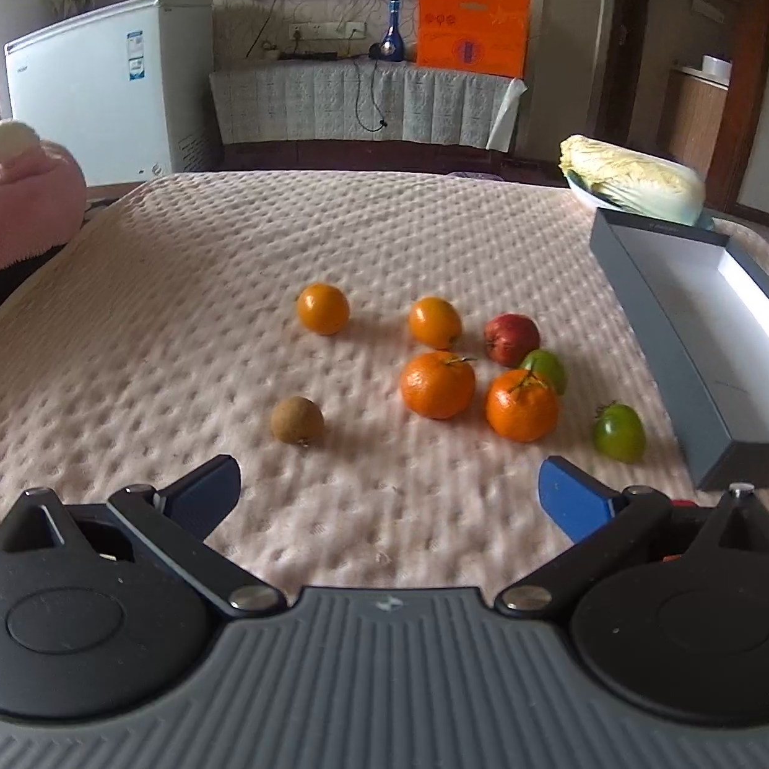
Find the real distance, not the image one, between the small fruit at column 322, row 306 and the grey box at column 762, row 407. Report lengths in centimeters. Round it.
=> 32
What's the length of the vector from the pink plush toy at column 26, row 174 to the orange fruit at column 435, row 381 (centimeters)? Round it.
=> 42
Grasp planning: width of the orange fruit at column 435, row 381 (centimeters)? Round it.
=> 4
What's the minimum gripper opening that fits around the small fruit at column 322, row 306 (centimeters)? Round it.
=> 3
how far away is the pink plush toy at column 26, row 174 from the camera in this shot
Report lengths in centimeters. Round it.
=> 31
